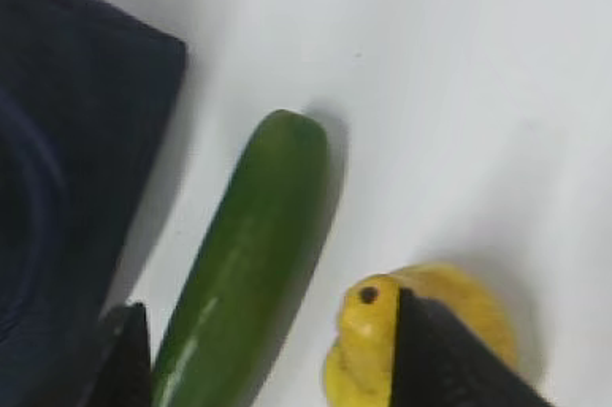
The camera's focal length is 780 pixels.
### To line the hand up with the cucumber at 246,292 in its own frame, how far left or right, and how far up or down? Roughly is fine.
Left: 1 cm, down: 10 cm.

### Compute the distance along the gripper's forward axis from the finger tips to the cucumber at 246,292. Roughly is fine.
19 cm.

